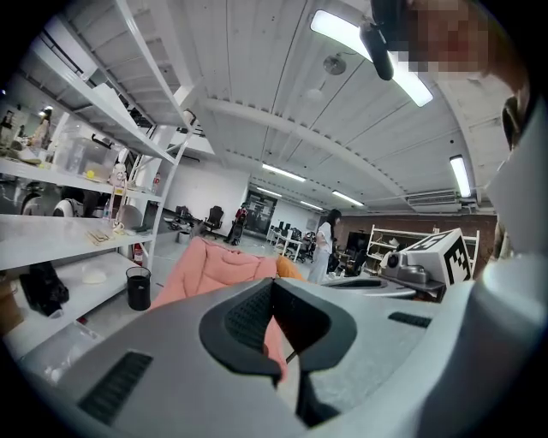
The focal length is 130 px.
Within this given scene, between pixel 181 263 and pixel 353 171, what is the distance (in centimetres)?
357.0

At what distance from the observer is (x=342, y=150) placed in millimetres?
2137

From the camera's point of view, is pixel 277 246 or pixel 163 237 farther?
pixel 277 246

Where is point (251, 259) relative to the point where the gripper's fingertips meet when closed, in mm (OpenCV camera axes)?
(-160, 251, 777)

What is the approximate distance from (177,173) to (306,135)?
4.762 m

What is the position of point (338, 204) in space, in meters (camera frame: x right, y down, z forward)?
(2.687, -0.528, 4.935)

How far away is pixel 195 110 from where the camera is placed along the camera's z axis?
1784 millimetres

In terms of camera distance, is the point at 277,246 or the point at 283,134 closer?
the point at 283,134

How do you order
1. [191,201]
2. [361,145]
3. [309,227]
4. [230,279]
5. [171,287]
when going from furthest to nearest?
1. [309,227]
2. [191,201]
3. [361,145]
4. [230,279]
5. [171,287]

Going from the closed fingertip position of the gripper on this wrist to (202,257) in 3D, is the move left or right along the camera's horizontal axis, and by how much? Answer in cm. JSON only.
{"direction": "left", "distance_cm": 46.8}

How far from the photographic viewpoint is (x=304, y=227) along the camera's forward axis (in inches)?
200.86

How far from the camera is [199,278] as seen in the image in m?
0.713

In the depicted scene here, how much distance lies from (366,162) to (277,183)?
10.774 ft

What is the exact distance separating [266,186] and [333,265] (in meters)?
3.699

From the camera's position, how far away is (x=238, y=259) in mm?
847

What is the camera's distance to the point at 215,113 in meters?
2.116

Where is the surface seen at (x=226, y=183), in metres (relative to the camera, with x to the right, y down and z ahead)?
(-1.744, -1.267, 4.660)

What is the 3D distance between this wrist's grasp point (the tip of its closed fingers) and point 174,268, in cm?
80.5

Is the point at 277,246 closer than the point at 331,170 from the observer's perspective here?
No

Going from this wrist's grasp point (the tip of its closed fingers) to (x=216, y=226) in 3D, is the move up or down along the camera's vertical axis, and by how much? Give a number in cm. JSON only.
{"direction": "down", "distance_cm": 27.8}

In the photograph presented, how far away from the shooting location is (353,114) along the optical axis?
4.508 feet

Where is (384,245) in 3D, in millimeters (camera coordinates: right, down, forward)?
(3447, 902, 3240)

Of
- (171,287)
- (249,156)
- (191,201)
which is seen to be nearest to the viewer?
(171,287)

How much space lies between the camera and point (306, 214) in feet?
16.836

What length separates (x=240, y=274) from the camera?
81.3cm

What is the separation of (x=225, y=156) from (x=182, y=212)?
8.148 ft

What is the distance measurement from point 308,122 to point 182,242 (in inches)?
142.38
